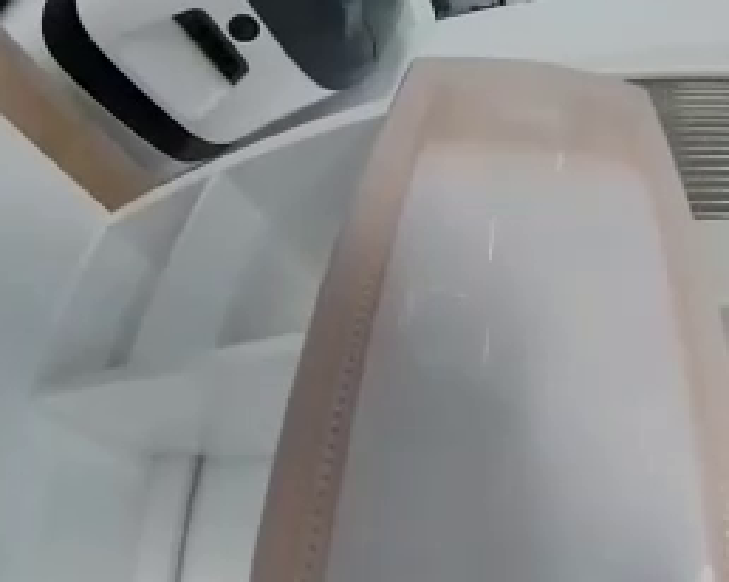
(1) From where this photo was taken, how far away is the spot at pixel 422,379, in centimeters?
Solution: 8 cm
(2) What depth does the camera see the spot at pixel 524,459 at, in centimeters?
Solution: 6 cm
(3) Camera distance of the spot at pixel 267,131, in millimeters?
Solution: 987 mm
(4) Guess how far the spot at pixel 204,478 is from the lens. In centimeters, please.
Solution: 58 cm
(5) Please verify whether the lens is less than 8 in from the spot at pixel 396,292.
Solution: yes
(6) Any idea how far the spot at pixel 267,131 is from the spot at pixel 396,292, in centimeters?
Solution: 98 cm
